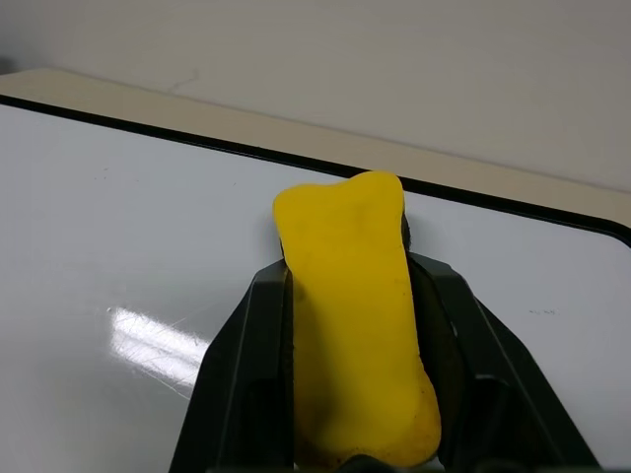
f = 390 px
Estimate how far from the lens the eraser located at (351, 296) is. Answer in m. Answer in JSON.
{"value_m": 0.084}

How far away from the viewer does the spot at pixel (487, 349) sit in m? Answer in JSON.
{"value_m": 0.066}

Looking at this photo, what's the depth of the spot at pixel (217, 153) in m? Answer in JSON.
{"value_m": 0.137}

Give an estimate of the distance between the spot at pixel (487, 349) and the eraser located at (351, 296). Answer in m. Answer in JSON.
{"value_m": 0.029}

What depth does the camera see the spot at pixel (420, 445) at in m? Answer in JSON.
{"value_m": 0.068}

